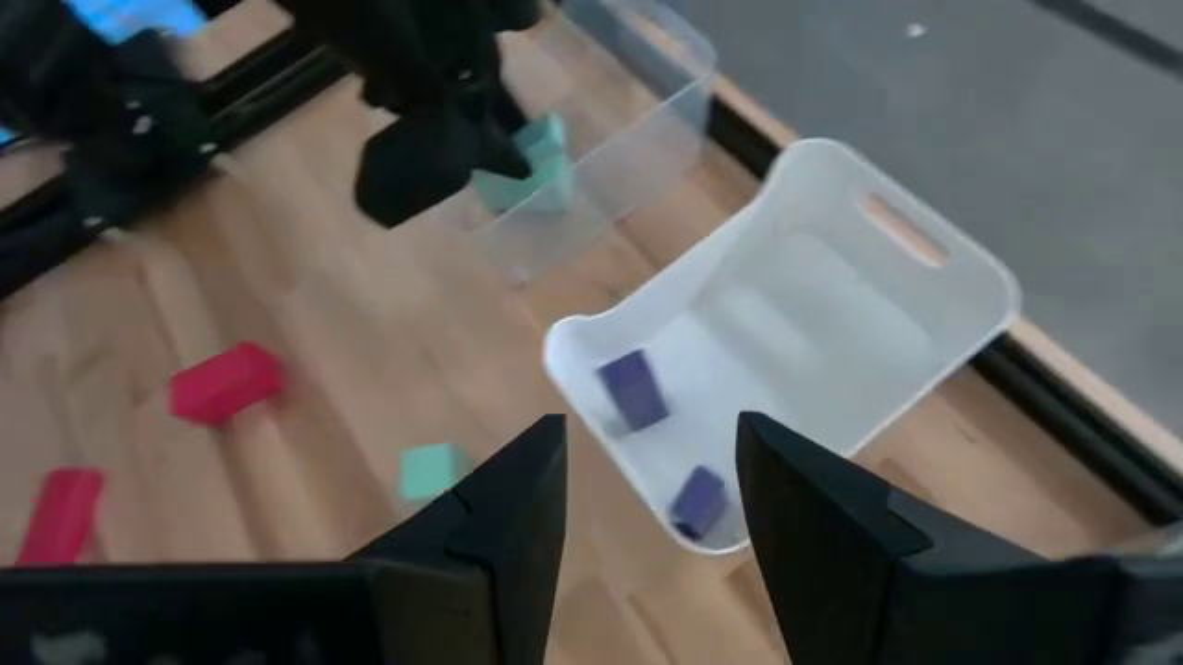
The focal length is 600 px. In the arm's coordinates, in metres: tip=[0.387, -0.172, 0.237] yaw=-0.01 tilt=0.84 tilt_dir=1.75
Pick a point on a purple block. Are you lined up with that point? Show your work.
Purple block: pixel (625, 375)
Going straight down, the gripper lands at: (714, 566)
Gap right in the picture ≈ -0.033 m
Gap up in the picture ≈ 0.079 m
Picture right, in the arm's axes = (cos(yaw), sin(yaw)) = (cos(-0.01), sin(-0.01)) = (1.000, -0.010)
Picture up, in the arm's axes = (-sin(yaw), cos(yaw)) = (0.010, 1.000)
Move = gap right × picture right + gap up × picture up = -0.033 × (1.000, -0.010) + 0.079 × (0.010, 1.000) = (-0.032, 0.079) m
Target = tip + move = (0.387, -0.172) + (-0.032, 0.079) = (0.355, -0.093) m
Distance to move = √((-0.032)² + 0.079²) = 0.085 m
Lined up (within 0.02 m)? 0.085 ≥ 0.02, so no
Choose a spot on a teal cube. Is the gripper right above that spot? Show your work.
Teal cube: pixel (433, 462)
Going straight down, the gripper lands at: (714, 566)
Gap right in the picture ≈ -0.153 m
Gap up in the picture ≈ 0.053 m
Picture right, in the arm's axes = (cos(yaw), sin(yaw)) = (cos(-0.01), sin(-0.01)) = (1.000, -0.010)
Picture up, in the arm's axes = (-sin(yaw), cos(yaw)) = (0.010, 1.000)
Move = gap right × picture right + gap up × picture up = -0.153 × (1.000, -0.010) + 0.053 × (0.010, 1.000) = (-0.152, 0.055) m
Target = tip + move = (0.387, -0.172) + (-0.152, 0.055) = (0.235, -0.117) m
Distance to move = √((-0.152)² + 0.055²) = 0.162 m
Lined up (within 0.02 m)? 0.162 ≥ 0.02, so no
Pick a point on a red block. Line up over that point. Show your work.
Red block: pixel (235, 379)
Going straight down, the gripper lands at: (714, 566)
Gap right in the picture ≈ -0.301 m
Gap up in the picture ≈ 0.114 m
Picture right, in the arm's axes = (cos(yaw), sin(yaw)) = (cos(-0.01), sin(-0.01)) = (1.000, -0.010)
Picture up, in the arm's axes = (-sin(yaw), cos(yaw)) = (0.010, 1.000)
Move = gap right × picture right + gap up × picture up = -0.301 × (1.000, -0.010) + 0.114 × (0.010, 1.000) = (-0.300, 0.117) m
Target = tip + move = (0.387, -0.172) + (-0.300, 0.117) = (0.087, -0.055) m
Distance to move = √((-0.300)² + 0.117²) = 0.322 m
Lined up before the move (within 0.02 m)? 0.322 ≥ 0.02, so no
